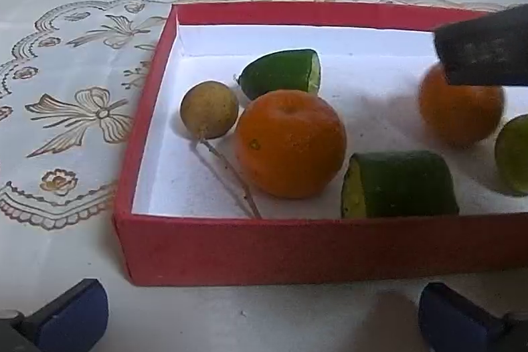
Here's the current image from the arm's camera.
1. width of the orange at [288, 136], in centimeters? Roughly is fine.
approx. 4 centimeters
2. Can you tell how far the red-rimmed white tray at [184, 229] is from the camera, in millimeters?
approx. 146 millimeters
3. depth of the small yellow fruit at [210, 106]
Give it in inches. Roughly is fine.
approx. 9 inches
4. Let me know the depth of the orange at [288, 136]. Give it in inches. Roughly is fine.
approx. 7 inches
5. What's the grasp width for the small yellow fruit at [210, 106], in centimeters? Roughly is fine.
approx. 3 centimeters
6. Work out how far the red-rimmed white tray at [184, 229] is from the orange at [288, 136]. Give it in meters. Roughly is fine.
approx. 0.06 meters
